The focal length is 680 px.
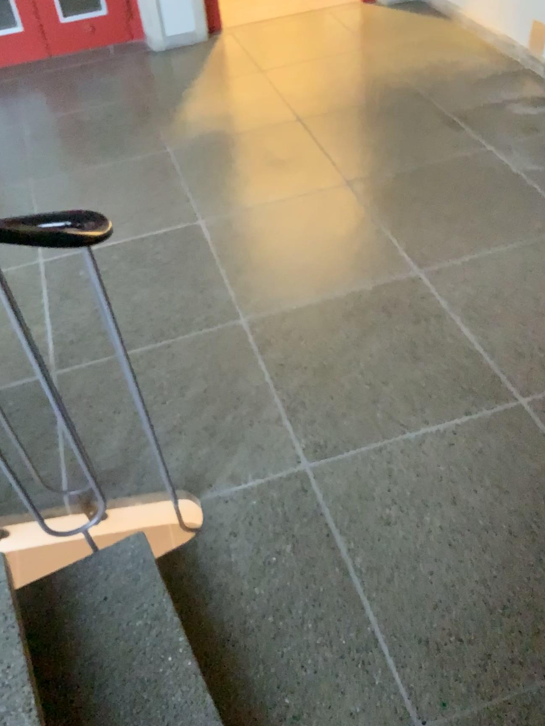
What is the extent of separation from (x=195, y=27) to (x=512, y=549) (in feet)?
12.8

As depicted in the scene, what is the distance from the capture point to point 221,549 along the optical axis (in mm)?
1772

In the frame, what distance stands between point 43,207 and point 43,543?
1743 mm

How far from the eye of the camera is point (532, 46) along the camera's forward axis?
3548 millimetres

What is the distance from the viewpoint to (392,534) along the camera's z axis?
5.75 ft

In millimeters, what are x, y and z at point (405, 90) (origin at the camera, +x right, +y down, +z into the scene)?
(707, -1452, 3634)

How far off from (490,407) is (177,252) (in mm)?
1389

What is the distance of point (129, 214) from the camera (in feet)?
9.79

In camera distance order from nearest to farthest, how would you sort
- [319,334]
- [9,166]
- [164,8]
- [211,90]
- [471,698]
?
[471,698] < [319,334] < [9,166] < [211,90] < [164,8]

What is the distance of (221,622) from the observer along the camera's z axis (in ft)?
5.33

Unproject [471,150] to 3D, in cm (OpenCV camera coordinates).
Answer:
(91, -97, 311)

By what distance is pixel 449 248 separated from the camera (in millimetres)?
2591

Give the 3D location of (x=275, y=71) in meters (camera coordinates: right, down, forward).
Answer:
(0.02, -1.71, 4.00)

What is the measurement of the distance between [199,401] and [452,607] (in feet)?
3.21

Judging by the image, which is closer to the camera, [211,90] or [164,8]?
[211,90]

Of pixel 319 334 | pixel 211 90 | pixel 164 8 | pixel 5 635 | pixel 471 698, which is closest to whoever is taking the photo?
pixel 5 635

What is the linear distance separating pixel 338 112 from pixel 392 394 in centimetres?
200

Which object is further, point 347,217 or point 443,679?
point 347,217

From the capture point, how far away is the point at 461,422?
1.99 metres

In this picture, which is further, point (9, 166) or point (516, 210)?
point (9, 166)

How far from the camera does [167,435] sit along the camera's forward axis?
2.09 metres

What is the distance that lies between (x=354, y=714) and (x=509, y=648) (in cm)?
38

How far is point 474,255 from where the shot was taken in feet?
8.37
